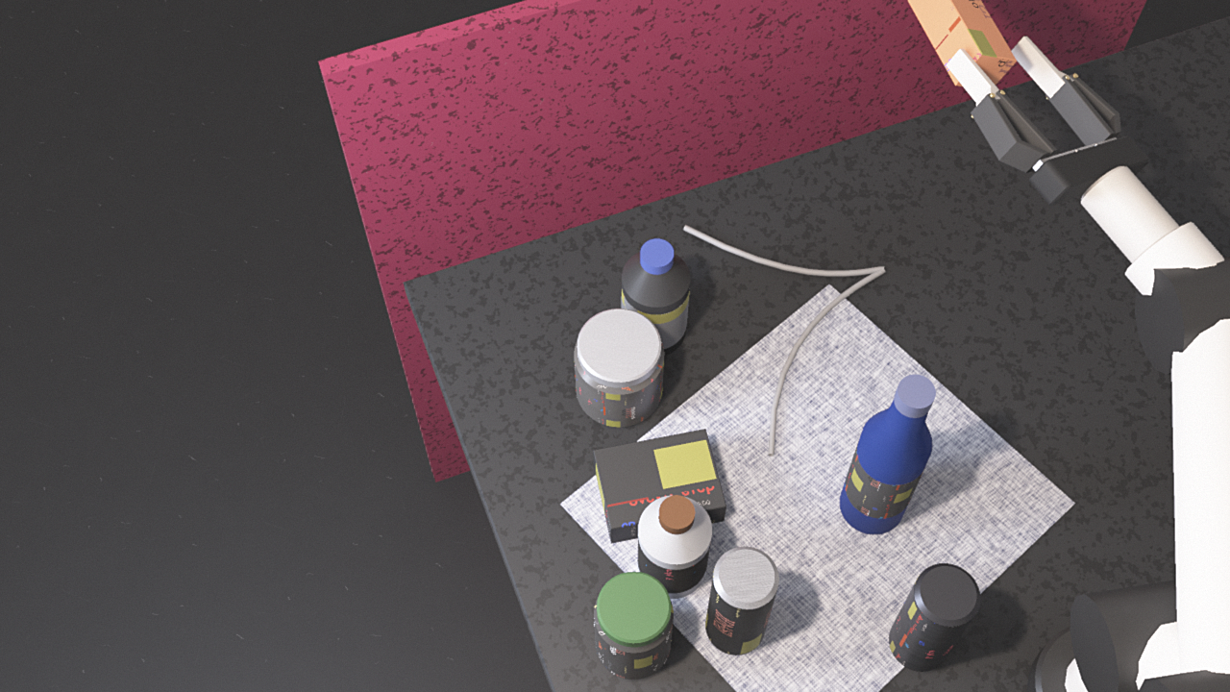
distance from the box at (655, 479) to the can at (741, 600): 19 centimetres
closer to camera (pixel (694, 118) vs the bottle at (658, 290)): the bottle at (658, 290)
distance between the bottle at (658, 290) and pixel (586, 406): 13 centimetres
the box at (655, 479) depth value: 132 centimetres
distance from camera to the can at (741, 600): 117 centimetres
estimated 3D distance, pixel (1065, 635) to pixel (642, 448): 40 centimetres
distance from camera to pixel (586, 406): 137 centimetres
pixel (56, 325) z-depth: 247 centimetres
